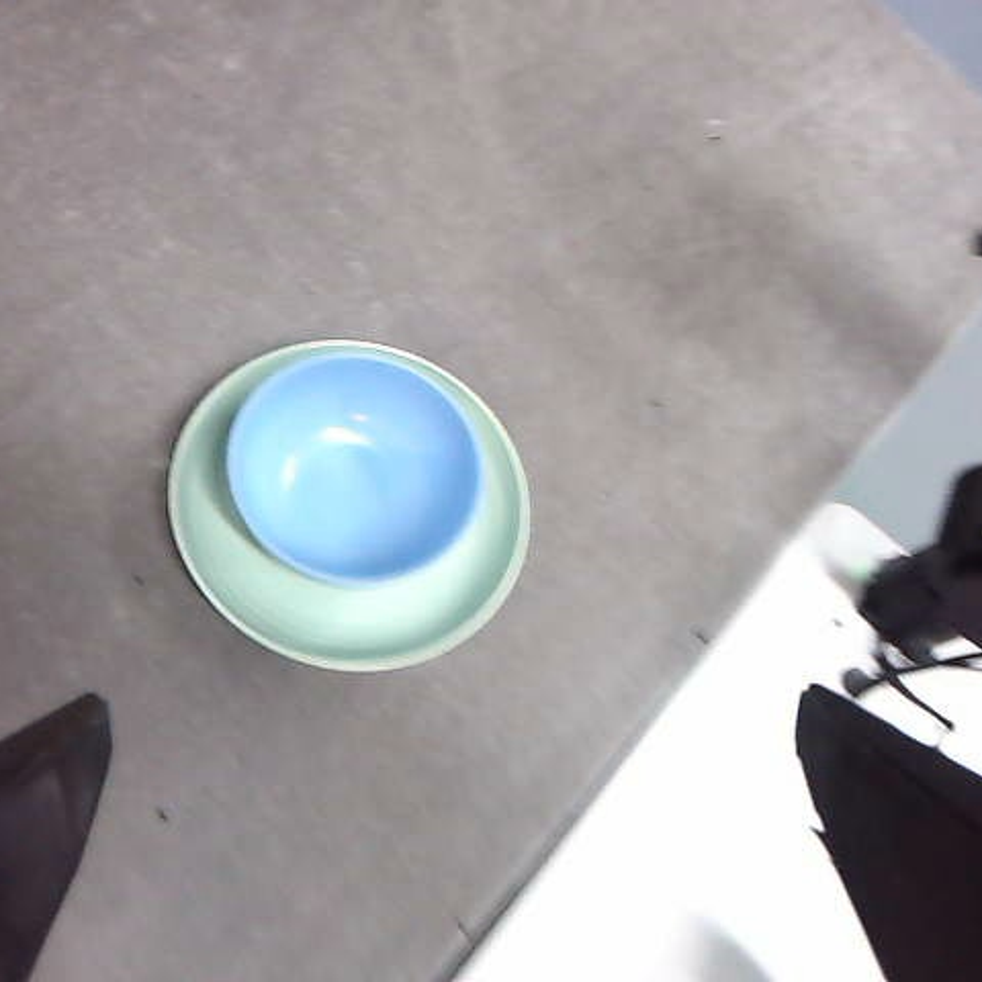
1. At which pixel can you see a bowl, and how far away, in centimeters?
column 352, row 465, 54cm
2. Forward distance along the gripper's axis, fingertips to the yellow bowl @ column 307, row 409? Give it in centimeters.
Not in view
